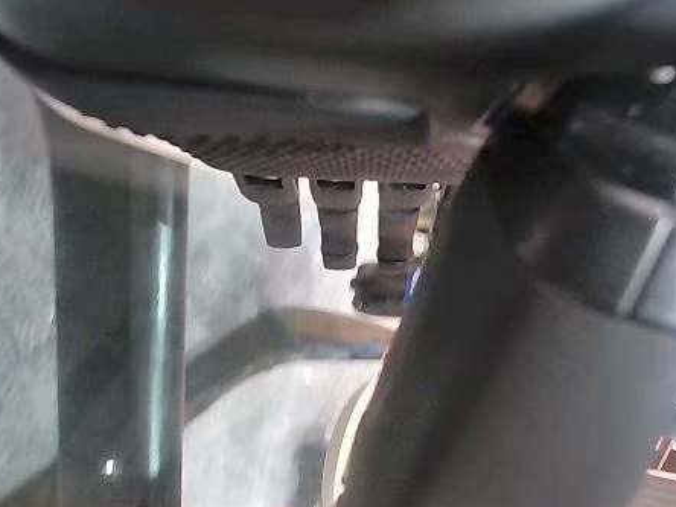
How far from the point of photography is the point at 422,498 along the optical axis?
0.073 meters

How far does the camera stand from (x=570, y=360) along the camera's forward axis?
60 mm

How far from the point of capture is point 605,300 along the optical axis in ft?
0.189

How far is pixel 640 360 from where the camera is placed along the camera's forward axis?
0.058 meters

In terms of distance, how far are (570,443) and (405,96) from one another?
52mm

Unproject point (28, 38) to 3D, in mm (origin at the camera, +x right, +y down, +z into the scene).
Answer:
(-33, -23, 55)

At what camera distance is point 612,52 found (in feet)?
0.168

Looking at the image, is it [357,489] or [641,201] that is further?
[357,489]

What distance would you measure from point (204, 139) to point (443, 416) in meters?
0.060

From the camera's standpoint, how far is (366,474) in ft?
0.270

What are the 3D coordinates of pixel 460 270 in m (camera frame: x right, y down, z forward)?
(0.018, 0.003, 0.069)

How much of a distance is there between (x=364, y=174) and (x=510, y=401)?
0.049 m

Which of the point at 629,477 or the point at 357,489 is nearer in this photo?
the point at 629,477

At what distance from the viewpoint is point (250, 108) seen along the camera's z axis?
6.6 centimetres

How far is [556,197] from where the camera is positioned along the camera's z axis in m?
0.060

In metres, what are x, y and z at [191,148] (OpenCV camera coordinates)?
(-0.026, -0.018, 0.085)

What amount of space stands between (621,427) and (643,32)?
1.92 inches

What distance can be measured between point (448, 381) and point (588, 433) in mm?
21

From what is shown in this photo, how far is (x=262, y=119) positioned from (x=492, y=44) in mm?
31

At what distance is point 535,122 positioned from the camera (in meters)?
0.061
